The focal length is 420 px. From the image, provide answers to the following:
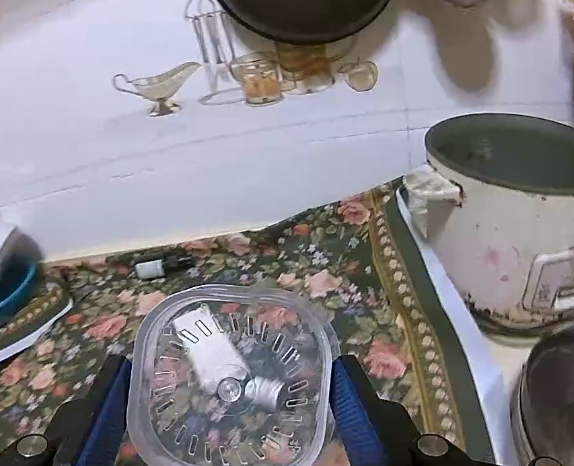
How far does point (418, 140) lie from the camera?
1.883 feet

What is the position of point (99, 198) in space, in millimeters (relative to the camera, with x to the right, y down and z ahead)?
(-308, -61, 631)

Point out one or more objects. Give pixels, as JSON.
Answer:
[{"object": "clear cup", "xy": [233, 390]}]

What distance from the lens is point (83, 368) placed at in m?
0.485

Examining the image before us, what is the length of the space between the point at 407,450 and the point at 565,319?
1.346ft

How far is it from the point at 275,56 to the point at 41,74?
0.356 m

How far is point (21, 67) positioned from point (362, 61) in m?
0.510

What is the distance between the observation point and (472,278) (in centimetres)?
40.9

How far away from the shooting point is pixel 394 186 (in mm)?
601

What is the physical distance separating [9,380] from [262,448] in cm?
55.6

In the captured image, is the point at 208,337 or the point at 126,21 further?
the point at 126,21

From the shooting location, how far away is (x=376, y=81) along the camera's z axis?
53.5 cm

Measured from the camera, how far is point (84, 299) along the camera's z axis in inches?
24.56

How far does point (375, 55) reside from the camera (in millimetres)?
515

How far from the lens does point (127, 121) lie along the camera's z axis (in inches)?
22.25

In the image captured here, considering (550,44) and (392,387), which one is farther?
(550,44)

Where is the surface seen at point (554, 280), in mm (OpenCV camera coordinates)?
(275, 42, 355)

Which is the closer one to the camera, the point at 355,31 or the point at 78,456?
the point at 78,456
